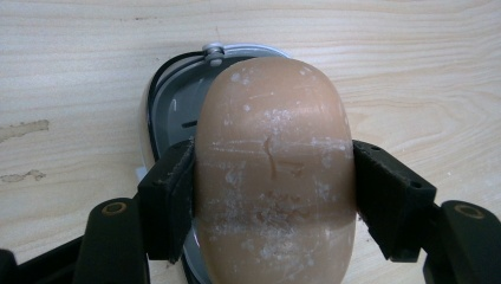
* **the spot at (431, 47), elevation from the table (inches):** 0
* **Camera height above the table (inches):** 7
